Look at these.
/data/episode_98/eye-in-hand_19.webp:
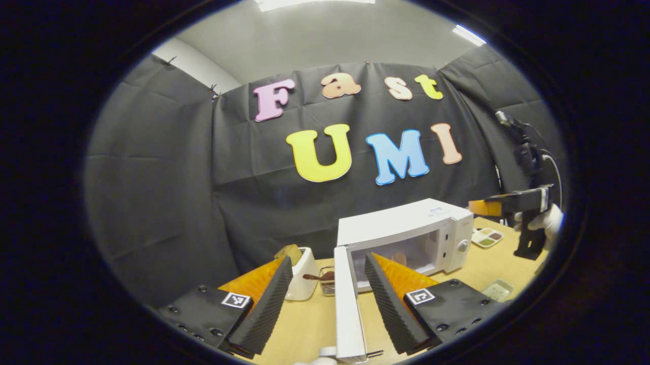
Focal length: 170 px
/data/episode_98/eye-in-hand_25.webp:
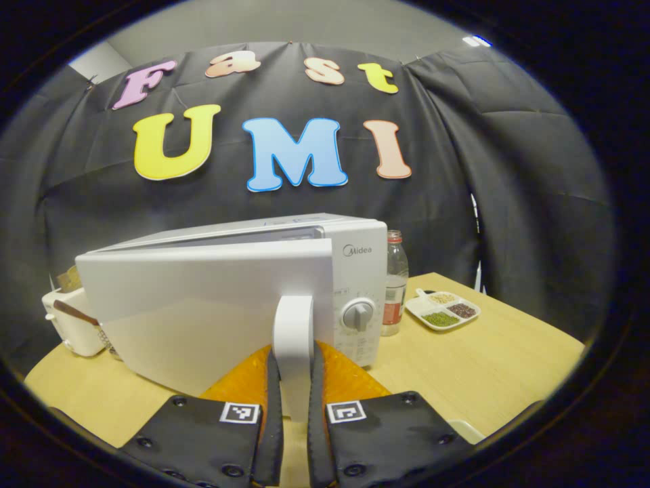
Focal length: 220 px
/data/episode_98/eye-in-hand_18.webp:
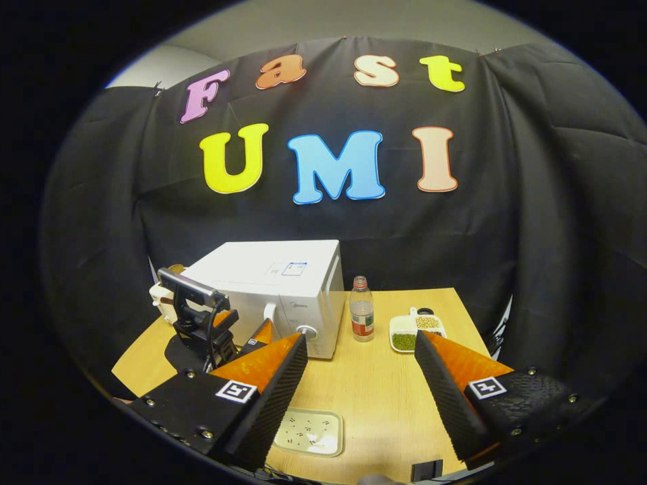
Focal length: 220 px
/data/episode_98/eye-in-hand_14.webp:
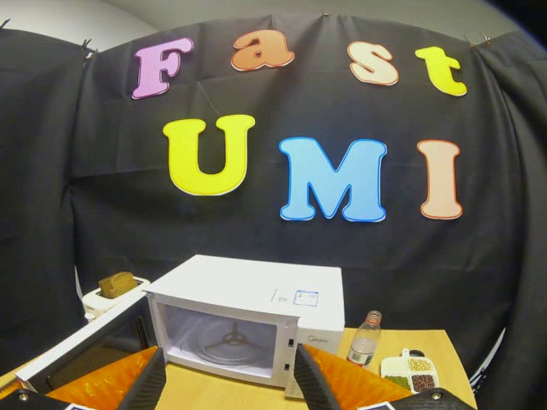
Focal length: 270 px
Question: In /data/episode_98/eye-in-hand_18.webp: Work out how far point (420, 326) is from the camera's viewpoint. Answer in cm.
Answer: 51.7 cm

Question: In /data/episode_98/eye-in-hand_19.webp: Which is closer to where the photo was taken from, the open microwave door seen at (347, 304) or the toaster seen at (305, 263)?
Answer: the open microwave door

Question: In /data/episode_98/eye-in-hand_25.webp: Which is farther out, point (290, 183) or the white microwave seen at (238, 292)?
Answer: point (290, 183)

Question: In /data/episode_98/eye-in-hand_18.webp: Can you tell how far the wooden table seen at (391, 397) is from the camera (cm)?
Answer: 32.9 cm

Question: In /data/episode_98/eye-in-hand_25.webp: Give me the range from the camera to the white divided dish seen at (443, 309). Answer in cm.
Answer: 45.6 cm

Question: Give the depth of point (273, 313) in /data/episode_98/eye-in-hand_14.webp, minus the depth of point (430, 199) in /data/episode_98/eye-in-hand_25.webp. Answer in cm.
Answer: -43.9 cm

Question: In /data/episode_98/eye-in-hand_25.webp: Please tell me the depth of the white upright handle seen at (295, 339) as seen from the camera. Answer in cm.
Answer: 10.3 cm

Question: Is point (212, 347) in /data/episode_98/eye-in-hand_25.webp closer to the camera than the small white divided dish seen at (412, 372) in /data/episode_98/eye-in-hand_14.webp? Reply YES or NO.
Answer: YES

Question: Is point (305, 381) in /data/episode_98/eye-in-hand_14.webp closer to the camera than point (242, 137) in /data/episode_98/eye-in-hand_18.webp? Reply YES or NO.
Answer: YES

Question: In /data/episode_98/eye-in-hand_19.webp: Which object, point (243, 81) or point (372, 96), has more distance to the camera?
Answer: point (243, 81)

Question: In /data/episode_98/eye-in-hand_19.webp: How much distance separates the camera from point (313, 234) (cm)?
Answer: 80.6 cm

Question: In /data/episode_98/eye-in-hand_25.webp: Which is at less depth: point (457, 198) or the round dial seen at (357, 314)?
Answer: the round dial seen at (357, 314)

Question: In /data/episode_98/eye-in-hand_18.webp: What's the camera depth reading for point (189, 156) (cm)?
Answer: 79.3 cm

